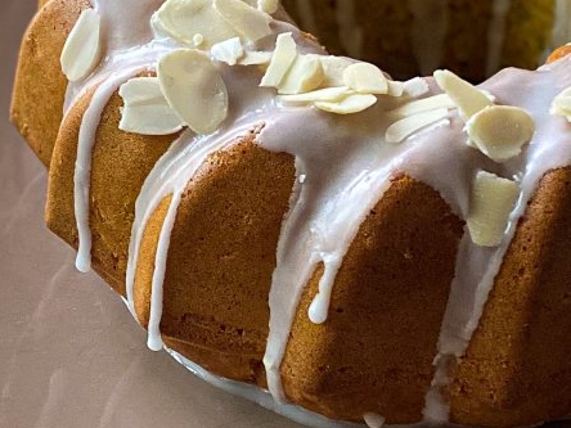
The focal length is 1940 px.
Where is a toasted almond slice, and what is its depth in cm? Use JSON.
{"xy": [192, 21], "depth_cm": 43.7}
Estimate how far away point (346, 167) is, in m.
0.406
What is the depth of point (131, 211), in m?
0.429
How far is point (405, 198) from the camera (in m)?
0.397
